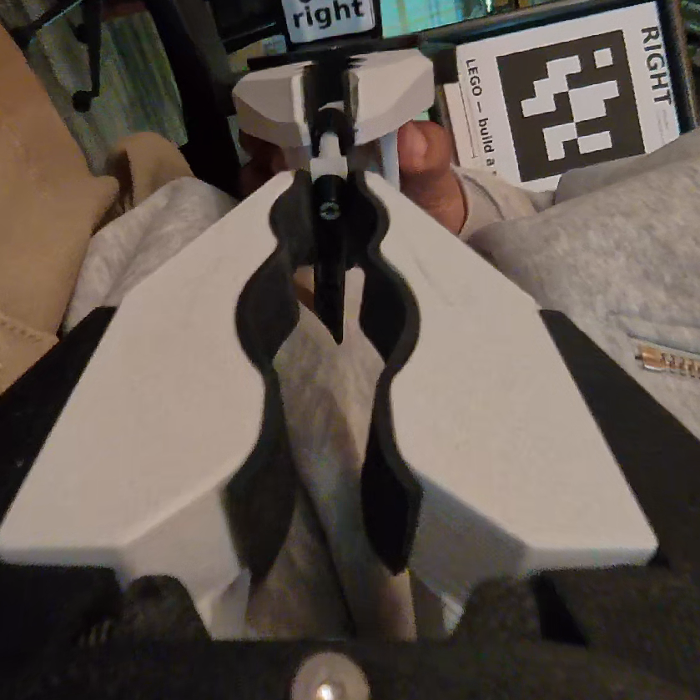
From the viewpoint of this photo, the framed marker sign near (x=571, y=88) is thirty inches away.
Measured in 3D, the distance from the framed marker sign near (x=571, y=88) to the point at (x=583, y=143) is three inches.
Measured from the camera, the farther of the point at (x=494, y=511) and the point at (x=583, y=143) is the point at (x=583, y=143).
